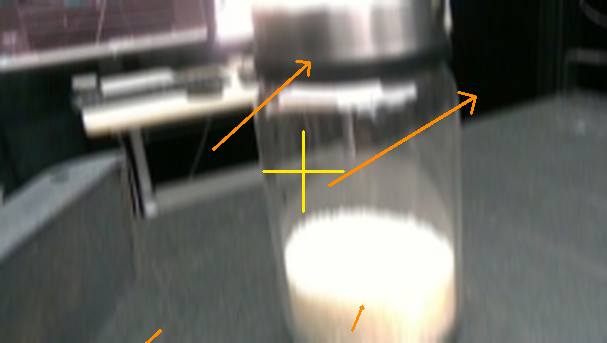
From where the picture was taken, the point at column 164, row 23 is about 6.0 ft away.
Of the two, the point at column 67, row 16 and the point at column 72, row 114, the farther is the point at column 72, row 114.
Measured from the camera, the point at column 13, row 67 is 5.4 ft away.
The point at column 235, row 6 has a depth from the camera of 6.2 ft.
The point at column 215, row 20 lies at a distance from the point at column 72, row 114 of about 2.0 ft.
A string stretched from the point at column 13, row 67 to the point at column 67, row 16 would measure 0.7 ft.
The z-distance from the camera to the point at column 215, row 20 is 6.2 ft.
